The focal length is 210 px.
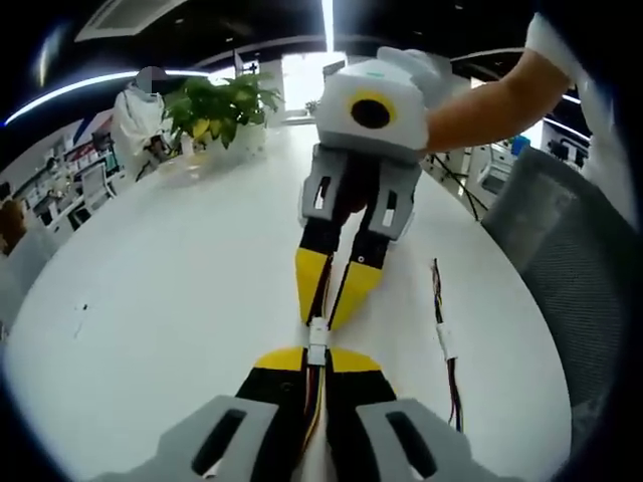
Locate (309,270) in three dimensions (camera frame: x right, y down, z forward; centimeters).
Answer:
(-0.6, 1.3, 13.4)

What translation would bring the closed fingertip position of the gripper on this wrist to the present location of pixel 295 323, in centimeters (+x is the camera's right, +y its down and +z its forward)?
(-1.7, 0.9, 3.8)

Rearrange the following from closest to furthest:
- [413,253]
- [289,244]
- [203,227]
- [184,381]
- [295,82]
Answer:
1. [184,381]
2. [413,253]
3. [289,244]
4. [203,227]
5. [295,82]

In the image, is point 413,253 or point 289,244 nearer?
point 413,253

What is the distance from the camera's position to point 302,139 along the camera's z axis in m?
0.879

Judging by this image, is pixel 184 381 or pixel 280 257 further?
pixel 280 257

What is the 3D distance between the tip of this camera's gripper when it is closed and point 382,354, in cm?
5.6

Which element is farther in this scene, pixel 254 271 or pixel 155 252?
pixel 155 252

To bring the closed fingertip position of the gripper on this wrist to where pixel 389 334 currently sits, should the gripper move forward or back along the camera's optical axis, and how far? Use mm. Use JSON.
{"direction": "forward", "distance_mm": 25}

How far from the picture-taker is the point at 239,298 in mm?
183

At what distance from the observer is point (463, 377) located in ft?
0.359

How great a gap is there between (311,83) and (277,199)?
4.858 m

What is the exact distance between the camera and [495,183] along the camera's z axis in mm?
1103

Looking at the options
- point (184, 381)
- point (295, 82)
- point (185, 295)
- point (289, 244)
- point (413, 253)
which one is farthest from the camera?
point (295, 82)

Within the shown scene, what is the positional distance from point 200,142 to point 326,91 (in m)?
0.564

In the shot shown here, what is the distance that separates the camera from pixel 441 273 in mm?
197

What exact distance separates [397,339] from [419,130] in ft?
0.484

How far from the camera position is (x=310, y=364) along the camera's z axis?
0.360 ft

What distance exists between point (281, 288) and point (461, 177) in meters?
3.495

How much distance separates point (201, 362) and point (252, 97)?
61.1 centimetres

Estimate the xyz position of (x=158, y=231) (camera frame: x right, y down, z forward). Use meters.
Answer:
(-0.287, -0.032, 0.296)

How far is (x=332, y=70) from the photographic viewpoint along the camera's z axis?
2116 millimetres

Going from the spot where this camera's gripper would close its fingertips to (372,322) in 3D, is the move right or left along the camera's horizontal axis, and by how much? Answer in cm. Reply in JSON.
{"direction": "right", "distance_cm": 4.4}

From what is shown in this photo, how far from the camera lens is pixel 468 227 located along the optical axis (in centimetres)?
26.5

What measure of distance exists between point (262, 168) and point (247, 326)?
18.11 inches

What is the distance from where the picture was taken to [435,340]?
0.139 m

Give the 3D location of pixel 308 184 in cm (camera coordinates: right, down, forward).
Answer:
(-0.8, -4.7, 14.7)
